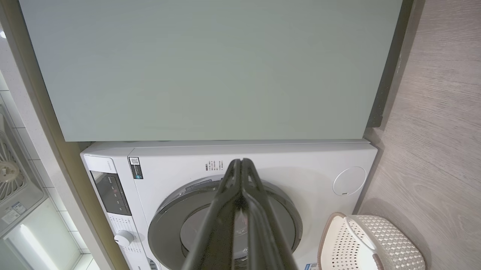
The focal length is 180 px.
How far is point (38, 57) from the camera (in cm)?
36.7
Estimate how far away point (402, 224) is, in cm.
50.8
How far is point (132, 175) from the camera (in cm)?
50.1
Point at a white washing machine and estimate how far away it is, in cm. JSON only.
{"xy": [156, 178], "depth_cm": 51.1}
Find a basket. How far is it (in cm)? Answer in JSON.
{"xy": [365, 245], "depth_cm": 43.4}
